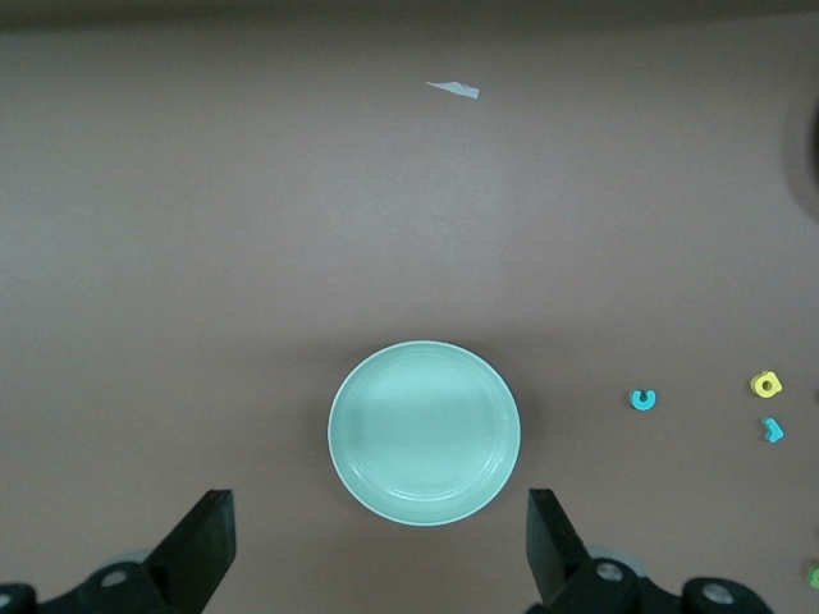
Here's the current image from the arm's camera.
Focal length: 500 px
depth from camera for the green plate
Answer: Around 21 inches
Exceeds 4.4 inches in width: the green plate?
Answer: Yep
